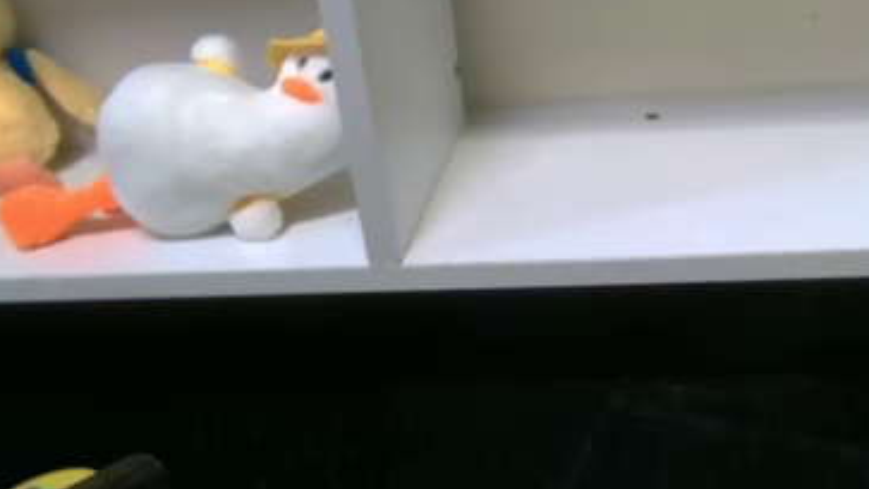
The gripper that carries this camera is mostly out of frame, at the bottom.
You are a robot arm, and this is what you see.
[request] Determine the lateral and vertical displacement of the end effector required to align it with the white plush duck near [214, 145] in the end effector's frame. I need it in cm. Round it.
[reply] Move 15 cm left and 5 cm down.
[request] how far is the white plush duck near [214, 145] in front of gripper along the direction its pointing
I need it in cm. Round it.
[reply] Roughly 23 cm.
